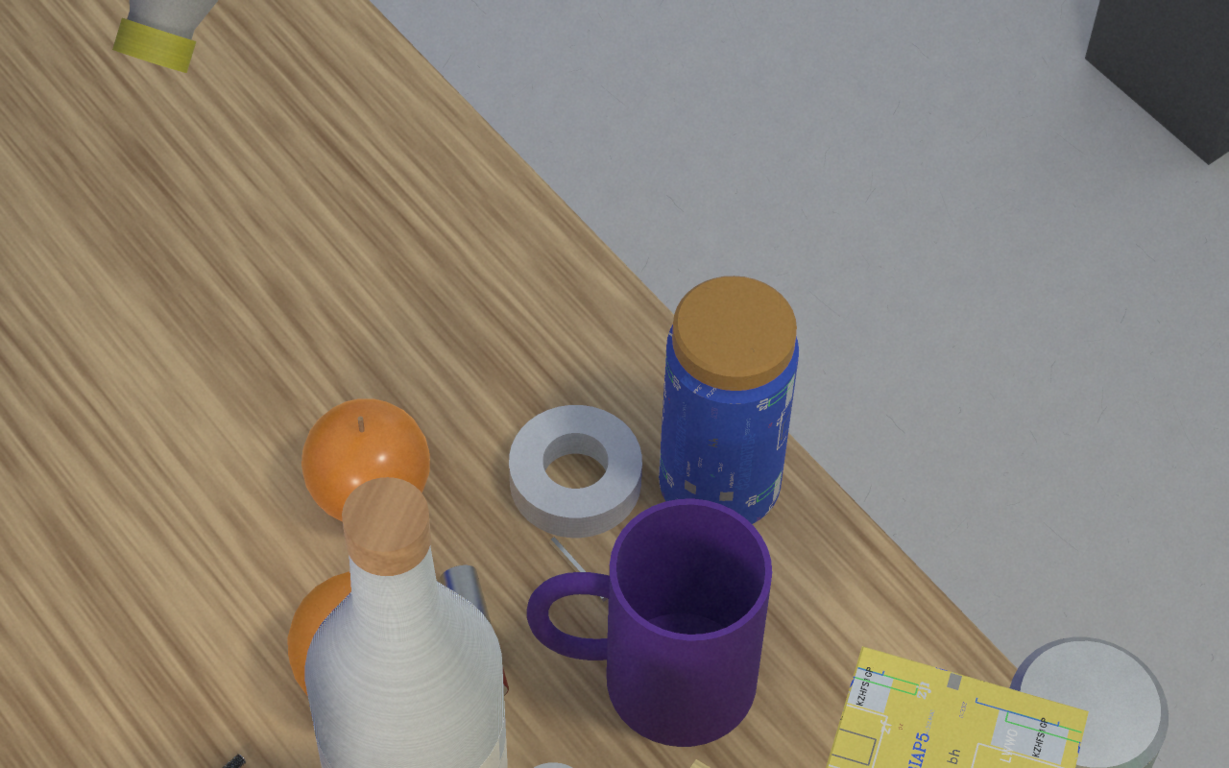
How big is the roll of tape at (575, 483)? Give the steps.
Physical span ≈ 6.8 cm
Edges: (575, 405), (575, 537)
Span in pixels = 537 - 405 = 132 px
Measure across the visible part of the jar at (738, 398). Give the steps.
Physical span ≈ 5.9 cm
Edges: (664, 388), (791, 406)
Span in pixels = sqrt((791 - 664)^2 + (406 - 388)^2) = 128 px
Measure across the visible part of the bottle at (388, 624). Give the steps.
Physical span ≈ 6.4 cm
Edges: (319, 628), (487, 620)
Span in pixels = sqrt((487 - 319)^2 + (628 - 620)^2) = 168 px
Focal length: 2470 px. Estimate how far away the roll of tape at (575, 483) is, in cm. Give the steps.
Depth = focal length * physical span / span in pixels = 2470 * 6.8 / 132 = 127.2 cm
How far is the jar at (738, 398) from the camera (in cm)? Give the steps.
Depth = focal length * physical span / span in pixels = 2470 * 5.9 / 128 = 113.9 cm
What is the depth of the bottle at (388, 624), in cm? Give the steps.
Depth = focal length * physical span / span in pixels = 2470 * 6.4 / 168 = 94.1 cm
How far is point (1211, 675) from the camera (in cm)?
196.5
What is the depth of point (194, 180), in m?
1.317
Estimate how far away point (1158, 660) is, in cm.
197.2
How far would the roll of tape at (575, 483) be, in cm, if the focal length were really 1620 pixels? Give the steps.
Depth = focal length * physical span / span in pixels = 1620 * 6.8 / 132 = 83.5 cm
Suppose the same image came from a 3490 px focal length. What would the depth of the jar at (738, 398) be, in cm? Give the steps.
Depth = focal length * physical span / span in pixels = 3490 * 5.9 / 128 = 160.9 cm
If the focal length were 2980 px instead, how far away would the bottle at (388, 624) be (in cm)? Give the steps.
Depth = focal length * physical span / span in pixels = 2980 * 6.4 / 168 = 113.5 cm
